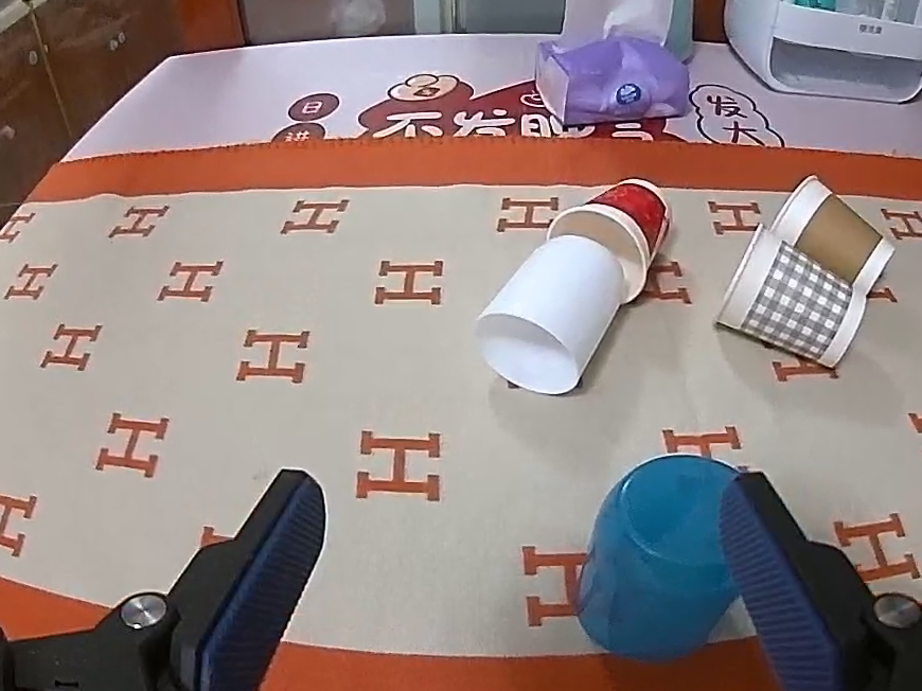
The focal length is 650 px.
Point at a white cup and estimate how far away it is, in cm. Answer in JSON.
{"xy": [544, 324], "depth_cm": 36.0}
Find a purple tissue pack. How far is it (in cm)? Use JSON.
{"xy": [621, 75], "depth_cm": 61.8}
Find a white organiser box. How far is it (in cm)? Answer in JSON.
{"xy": [797, 47], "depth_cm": 68.7}
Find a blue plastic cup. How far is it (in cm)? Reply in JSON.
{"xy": [656, 587], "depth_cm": 22.3}
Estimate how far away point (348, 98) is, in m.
0.68
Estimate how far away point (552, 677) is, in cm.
27.3
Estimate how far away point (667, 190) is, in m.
0.56
